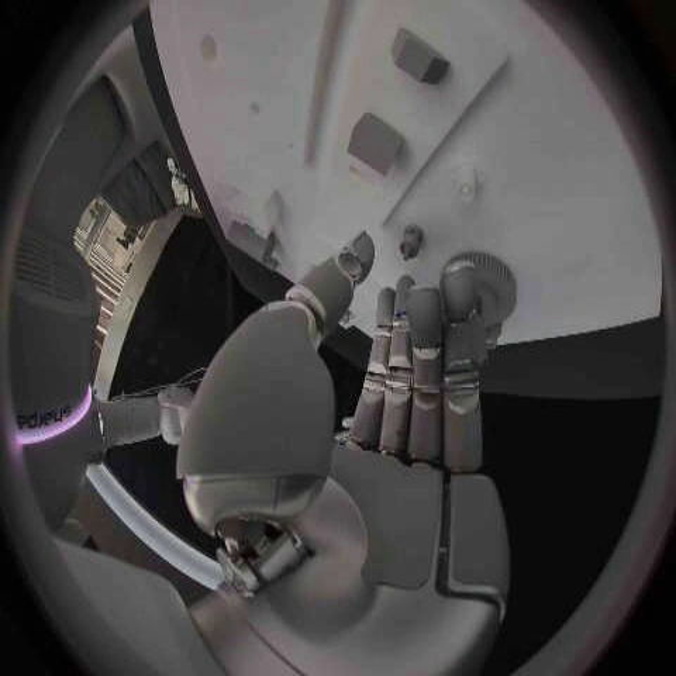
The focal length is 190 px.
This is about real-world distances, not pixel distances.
> Please compute the straight-line distance between point 435,175 and point 420,218. Tell me briefly.
Approximately 0.029 metres.
> Let me know the depth of point 438,144. Tell me briefly.
I'd say 0.064 metres.
> Is the separation between point 399,217 and the camera under 0.075 metres?
No.
> what is the distance from camera to point 264,220 minus the distance to point 466,258
Tell me briefly.
by 0.055 metres
